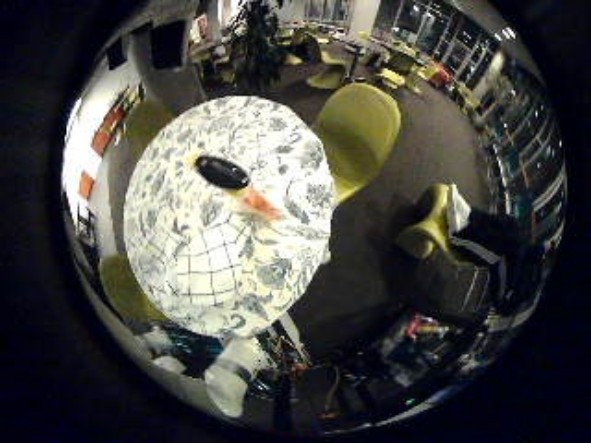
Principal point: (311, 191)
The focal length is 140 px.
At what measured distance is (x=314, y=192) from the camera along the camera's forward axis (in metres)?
0.389

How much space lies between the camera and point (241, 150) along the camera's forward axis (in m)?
0.424

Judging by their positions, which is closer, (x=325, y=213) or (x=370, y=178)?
(x=325, y=213)

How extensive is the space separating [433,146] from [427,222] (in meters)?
1.876

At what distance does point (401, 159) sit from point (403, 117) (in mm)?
1095

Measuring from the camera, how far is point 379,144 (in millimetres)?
613

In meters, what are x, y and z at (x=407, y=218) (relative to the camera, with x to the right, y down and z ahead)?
(1.017, 0.372, 1.325)

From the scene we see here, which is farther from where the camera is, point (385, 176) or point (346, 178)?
point (385, 176)

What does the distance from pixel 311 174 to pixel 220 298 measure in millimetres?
399

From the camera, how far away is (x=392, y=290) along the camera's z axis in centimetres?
101.0

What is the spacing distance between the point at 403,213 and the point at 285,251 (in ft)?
4.833

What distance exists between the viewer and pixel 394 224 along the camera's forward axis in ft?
4.224

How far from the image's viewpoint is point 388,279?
106.0 cm

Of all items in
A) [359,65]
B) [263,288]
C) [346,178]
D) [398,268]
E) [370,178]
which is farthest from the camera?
[359,65]

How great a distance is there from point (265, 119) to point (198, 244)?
0.476 meters

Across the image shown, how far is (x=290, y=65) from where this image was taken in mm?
2395

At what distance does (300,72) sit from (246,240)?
301.2 centimetres

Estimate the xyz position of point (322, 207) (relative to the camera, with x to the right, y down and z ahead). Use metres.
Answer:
(0.021, 0.062, 0.375)

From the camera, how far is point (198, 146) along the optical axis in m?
0.418

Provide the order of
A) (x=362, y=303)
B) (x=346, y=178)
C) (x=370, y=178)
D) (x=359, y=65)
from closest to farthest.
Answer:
(x=370, y=178), (x=346, y=178), (x=362, y=303), (x=359, y=65)

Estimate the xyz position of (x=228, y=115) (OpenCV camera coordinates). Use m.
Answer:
(-0.367, -0.295, 0.491)

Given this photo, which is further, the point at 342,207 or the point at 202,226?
the point at 342,207

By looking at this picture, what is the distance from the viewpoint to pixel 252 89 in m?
1.421
